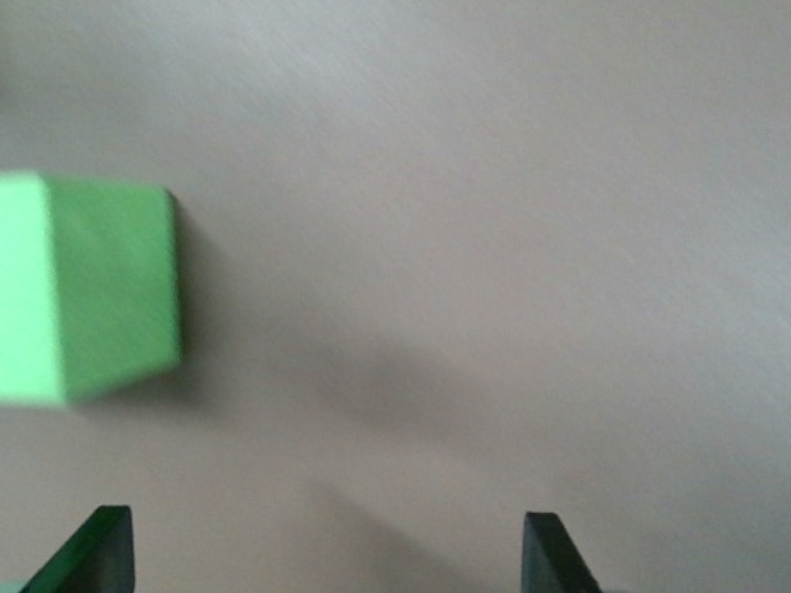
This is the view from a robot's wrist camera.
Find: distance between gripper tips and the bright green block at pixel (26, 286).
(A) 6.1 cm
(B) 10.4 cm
B

